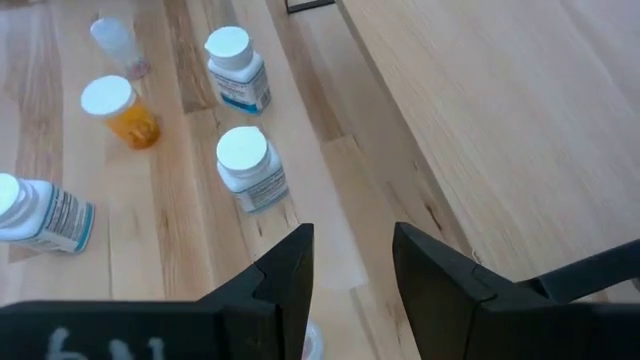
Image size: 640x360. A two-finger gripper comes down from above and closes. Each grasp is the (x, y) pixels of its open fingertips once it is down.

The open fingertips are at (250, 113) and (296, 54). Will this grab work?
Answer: No

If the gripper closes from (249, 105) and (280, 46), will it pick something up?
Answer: No

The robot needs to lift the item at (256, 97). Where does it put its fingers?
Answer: [[199, 77], [272, 58]]

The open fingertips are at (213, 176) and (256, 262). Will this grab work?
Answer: No

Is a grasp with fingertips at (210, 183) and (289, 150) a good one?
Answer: Yes

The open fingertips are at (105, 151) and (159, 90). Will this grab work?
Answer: Yes

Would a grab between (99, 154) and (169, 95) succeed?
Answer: Yes

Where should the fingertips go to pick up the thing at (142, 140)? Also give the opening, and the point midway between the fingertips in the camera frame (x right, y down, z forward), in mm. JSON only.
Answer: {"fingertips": [[93, 134], [152, 95]], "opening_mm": 67, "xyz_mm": [-198, -68, 319]}

